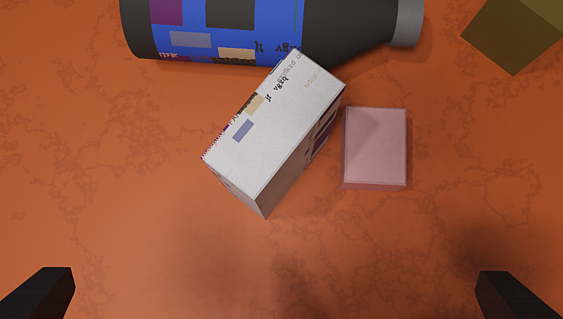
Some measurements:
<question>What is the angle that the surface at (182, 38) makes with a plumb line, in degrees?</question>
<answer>26 deg.</answer>
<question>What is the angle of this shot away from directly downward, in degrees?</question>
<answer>12 deg.</answer>
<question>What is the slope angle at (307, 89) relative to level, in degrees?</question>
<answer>0 deg.</answer>
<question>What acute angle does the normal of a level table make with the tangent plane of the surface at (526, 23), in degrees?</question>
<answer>0 deg.</answer>
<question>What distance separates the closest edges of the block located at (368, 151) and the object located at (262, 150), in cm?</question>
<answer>0.8 centimeters.</answer>
